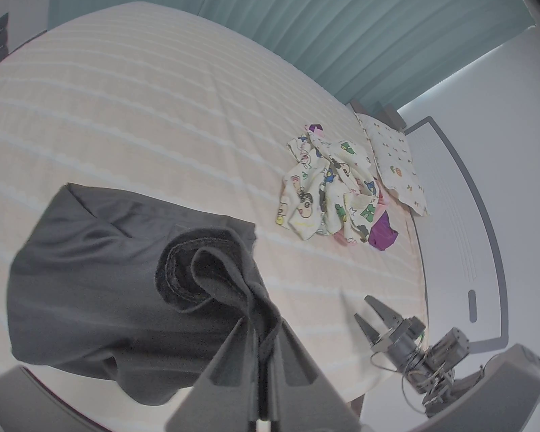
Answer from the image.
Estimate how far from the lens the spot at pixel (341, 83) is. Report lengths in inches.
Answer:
48in
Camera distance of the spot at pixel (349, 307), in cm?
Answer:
35cm
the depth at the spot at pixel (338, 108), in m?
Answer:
0.90m
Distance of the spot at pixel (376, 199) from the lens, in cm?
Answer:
39cm
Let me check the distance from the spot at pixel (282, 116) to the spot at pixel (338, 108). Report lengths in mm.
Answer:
643mm
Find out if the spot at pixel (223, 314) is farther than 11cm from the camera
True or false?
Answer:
true
